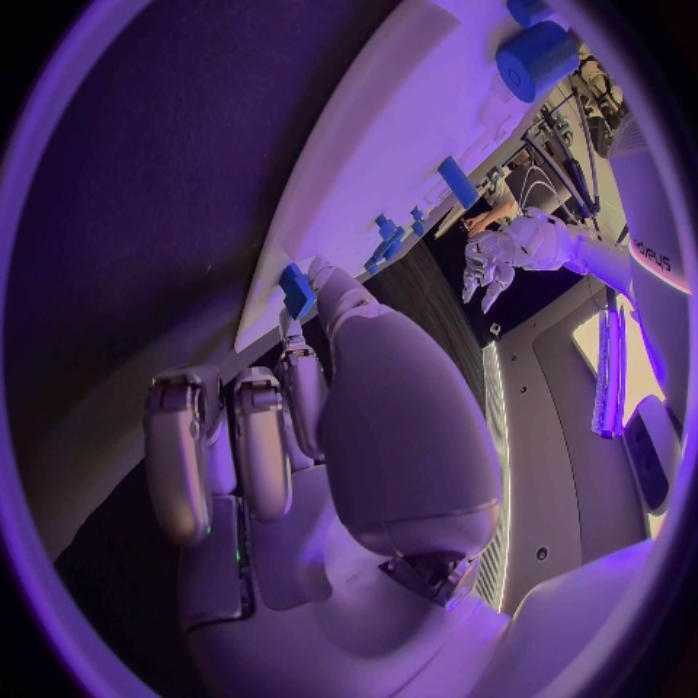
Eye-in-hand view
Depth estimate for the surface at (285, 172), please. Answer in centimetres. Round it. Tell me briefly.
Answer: Around 7 centimeters.
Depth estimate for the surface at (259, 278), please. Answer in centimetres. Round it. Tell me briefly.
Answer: Around 11 centimeters.
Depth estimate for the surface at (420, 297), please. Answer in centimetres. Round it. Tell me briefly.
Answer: Around 166 centimeters.
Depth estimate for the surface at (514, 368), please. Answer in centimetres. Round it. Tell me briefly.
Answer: Around 190 centimeters.
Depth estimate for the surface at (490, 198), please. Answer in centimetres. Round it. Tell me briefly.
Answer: Around 121 centimeters.
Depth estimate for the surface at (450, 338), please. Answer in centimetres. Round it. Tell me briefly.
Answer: Around 186 centimeters.
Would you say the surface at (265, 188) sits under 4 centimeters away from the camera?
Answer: no
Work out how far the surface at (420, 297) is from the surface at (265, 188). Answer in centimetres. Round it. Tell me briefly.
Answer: roughly 178 centimeters
